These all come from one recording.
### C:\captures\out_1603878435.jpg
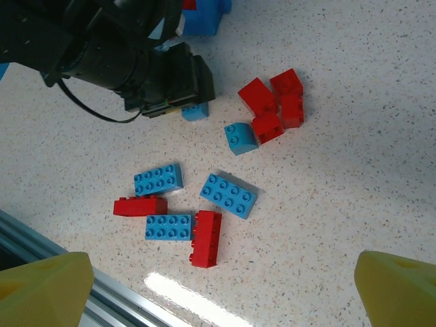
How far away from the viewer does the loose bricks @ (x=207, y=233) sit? 31 cm
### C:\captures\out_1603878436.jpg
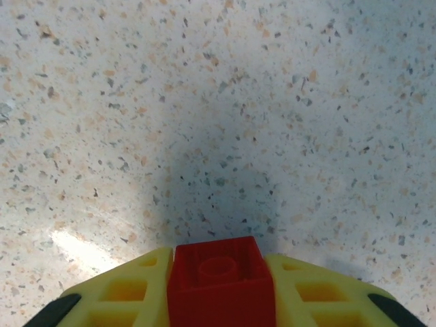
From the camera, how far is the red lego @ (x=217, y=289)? 8 cm
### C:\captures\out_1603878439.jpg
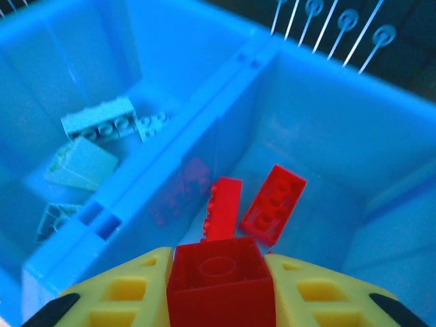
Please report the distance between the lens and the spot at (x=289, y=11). 29 cm
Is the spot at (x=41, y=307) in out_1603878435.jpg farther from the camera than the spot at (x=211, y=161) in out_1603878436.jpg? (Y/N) N
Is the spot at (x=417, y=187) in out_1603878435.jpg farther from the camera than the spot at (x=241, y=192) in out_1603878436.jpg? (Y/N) Y
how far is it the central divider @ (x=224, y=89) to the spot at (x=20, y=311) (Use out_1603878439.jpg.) 17 cm
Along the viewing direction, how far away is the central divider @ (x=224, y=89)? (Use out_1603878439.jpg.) 16 cm
